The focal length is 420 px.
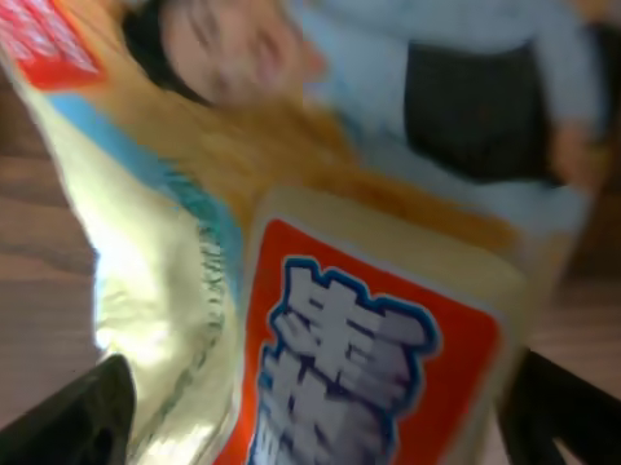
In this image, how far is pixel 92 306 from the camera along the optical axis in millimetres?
128

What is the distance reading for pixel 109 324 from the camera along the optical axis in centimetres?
12.5

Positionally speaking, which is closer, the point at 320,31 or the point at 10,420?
the point at 320,31

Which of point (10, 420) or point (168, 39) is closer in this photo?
point (168, 39)

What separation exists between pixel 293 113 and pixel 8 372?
0.431ft

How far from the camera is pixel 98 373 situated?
8.1cm

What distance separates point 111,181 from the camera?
11.3 cm

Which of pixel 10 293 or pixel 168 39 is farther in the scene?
pixel 10 293

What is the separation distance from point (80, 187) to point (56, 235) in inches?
0.75

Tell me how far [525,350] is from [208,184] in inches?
3.22

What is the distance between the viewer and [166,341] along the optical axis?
121 mm

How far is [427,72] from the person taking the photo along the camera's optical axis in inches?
3.55

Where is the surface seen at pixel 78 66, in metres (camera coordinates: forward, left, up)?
(0.103, 0.059, 0.042)

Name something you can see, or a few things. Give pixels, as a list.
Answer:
- bag (316, 258)

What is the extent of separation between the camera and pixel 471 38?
0.088 metres

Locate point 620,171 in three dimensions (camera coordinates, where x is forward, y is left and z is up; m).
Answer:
(0.101, -0.074, 0.015)

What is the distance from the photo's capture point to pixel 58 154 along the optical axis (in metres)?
0.115

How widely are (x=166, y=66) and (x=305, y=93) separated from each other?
0.115 feet
